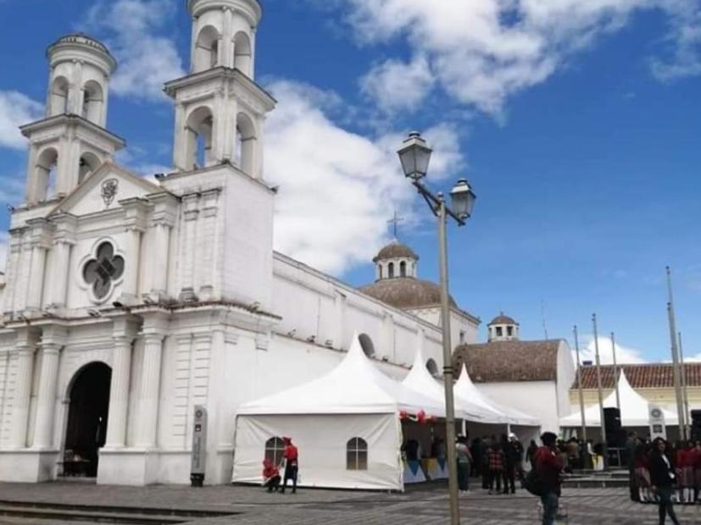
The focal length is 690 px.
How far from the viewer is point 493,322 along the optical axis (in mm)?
56011

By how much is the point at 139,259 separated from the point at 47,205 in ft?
21.1

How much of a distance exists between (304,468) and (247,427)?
2451 millimetres

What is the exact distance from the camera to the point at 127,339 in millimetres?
24379

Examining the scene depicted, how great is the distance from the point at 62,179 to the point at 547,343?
2934 cm

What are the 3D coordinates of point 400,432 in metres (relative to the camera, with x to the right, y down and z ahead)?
(1.44, 4.90, 19.85)

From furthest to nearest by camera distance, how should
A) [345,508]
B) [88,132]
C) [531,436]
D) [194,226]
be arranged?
[531,436] → [88,132] → [194,226] → [345,508]

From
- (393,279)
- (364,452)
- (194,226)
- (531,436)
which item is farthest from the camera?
(393,279)

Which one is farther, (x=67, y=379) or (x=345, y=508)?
(x=67, y=379)

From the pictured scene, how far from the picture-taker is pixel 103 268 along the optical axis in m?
26.9

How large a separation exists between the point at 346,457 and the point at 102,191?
14788mm

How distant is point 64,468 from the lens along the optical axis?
84.5 feet

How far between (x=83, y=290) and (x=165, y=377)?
19.2 feet

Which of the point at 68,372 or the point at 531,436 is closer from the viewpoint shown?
the point at 68,372

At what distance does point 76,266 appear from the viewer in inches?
1083

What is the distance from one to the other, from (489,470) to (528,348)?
953 inches

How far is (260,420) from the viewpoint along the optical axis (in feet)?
71.9

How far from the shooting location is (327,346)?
30961mm

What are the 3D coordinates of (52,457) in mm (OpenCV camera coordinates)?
(-11081, 7257, 25383)

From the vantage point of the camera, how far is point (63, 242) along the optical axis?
2747 cm

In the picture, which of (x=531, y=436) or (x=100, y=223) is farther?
(x=531, y=436)

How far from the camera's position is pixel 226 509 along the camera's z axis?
14094mm

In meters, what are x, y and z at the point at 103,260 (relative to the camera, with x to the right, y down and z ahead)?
(-9.63, -0.08, 26.97)
